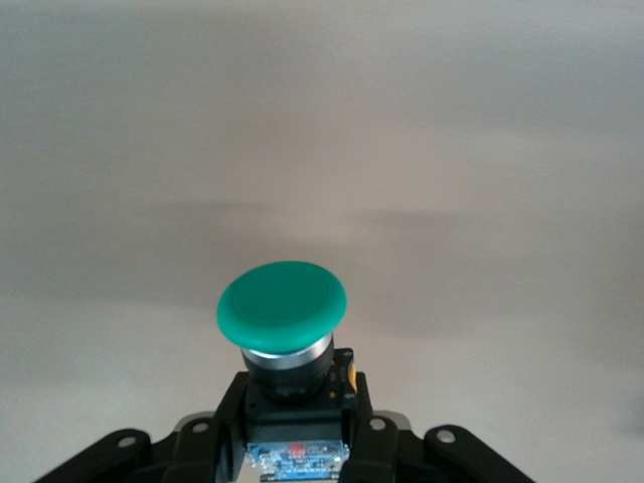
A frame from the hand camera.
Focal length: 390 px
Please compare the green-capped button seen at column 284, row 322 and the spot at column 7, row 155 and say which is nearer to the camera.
the green-capped button seen at column 284, row 322
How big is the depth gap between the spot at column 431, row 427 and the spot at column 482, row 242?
82 mm
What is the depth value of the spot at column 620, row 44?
155 mm
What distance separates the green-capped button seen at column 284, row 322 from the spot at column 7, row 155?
167 mm
